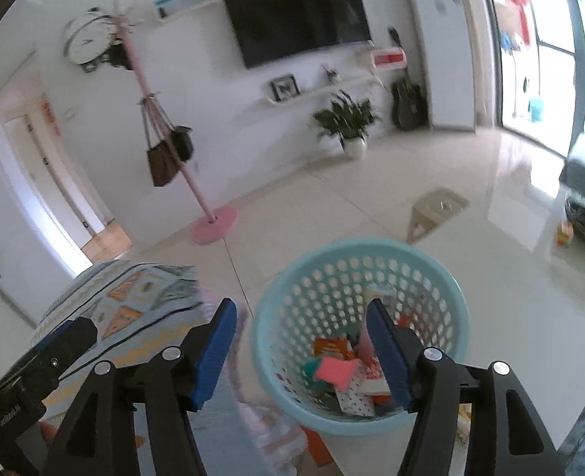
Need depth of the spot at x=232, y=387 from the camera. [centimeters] Approximately 19.8 centimeters
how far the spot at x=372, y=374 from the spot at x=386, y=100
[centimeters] Approximately 226.7 centimeters
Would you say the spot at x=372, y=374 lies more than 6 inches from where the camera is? Yes
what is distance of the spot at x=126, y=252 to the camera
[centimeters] Approximately 195.8 centimeters
